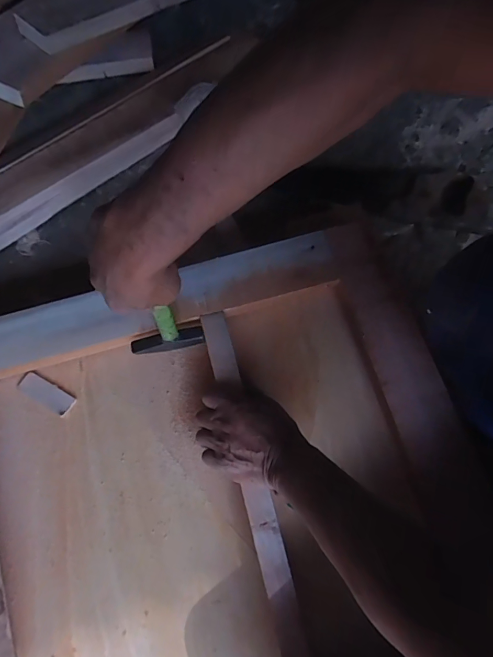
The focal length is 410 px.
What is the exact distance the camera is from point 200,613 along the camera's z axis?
0.46m

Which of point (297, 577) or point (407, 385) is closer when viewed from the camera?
point (297, 577)

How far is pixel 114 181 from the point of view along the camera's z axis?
72.2cm

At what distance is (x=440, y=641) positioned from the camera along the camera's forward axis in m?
0.24

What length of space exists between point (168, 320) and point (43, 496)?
0.886 ft

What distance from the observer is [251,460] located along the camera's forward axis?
45.4cm

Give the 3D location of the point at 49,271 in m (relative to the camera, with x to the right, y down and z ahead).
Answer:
(-0.324, -0.094, 0.674)

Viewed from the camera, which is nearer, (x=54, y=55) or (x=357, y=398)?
(x=357, y=398)

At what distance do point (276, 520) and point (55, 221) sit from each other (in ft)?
1.91

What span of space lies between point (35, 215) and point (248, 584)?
623 millimetres

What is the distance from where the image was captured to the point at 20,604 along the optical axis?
1.531 ft

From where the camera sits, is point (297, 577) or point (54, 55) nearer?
point (297, 577)

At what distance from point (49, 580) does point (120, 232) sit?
42.3 centimetres

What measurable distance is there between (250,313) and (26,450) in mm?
337

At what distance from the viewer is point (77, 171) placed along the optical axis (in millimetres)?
658

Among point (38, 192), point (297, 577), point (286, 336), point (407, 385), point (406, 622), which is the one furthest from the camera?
point (38, 192)

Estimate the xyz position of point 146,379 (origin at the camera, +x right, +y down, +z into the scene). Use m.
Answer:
(-0.137, 0.070, 0.560)

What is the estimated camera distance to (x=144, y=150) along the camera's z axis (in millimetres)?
703

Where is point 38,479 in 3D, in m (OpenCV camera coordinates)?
(-0.260, 0.190, 0.515)

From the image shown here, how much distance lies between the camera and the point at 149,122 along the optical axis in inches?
26.79

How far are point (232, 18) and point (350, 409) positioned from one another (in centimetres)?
79.9

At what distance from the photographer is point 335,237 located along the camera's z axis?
0.57 m

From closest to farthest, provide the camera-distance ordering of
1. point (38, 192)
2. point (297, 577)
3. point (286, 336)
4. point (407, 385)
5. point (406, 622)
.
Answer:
point (406, 622)
point (297, 577)
point (407, 385)
point (286, 336)
point (38, 192)
